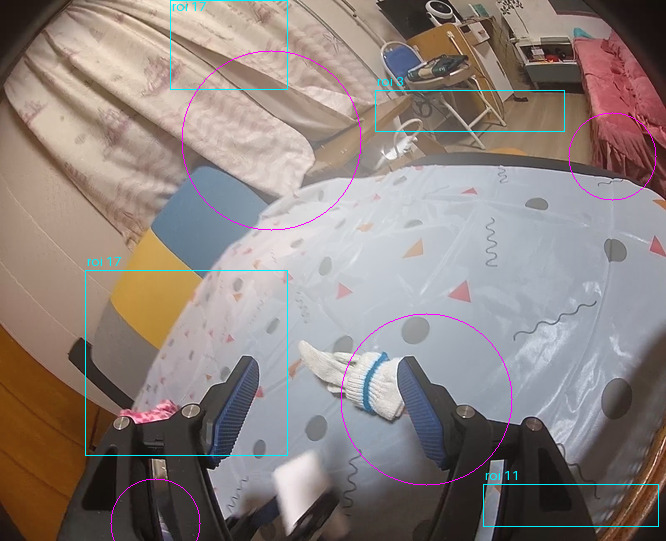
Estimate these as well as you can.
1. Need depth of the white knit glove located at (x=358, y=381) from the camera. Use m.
0.208
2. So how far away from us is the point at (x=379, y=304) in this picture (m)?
0.302
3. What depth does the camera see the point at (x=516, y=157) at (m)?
0.272
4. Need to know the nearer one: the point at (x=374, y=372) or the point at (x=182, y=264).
point at (x=374, y=372)
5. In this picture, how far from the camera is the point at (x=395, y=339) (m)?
0.259
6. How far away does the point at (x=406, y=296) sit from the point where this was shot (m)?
0.282
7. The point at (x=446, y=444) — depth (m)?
0.061
